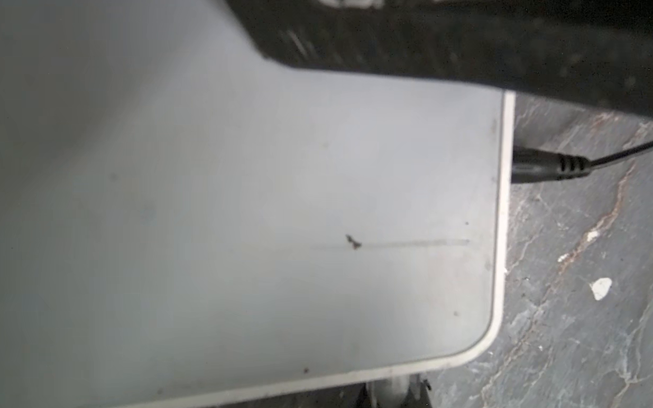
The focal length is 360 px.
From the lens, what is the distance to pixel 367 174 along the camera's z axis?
0.244ft

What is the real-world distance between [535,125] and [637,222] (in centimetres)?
4.9

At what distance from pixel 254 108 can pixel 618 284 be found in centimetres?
11.8

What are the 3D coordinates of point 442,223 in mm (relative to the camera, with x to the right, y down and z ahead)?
(26, 4, 76)

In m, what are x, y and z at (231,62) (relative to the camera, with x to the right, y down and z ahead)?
(-0.017, -0.025, 0.071)

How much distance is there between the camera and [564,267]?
3.79 inches

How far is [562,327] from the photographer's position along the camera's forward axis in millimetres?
99

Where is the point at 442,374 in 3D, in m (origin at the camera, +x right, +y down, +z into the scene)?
(0.033, 0.046, 0.097)

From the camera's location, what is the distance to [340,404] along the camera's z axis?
0.312 feet

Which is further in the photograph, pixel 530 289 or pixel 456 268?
pixel 530 289

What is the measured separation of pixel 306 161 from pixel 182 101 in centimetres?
2.5

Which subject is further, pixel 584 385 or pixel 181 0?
pixel 584 385

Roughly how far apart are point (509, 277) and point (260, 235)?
70 millimetres

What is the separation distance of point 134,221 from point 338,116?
43 millimetres

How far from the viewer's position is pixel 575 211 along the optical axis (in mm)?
94

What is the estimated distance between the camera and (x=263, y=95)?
73mm

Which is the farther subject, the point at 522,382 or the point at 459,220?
the point at 522,382

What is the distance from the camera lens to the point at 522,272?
0.312ft

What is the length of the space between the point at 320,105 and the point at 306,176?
1.3cm

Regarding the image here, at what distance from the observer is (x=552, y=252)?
0.095 meters

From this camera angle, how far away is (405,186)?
0.075 meters
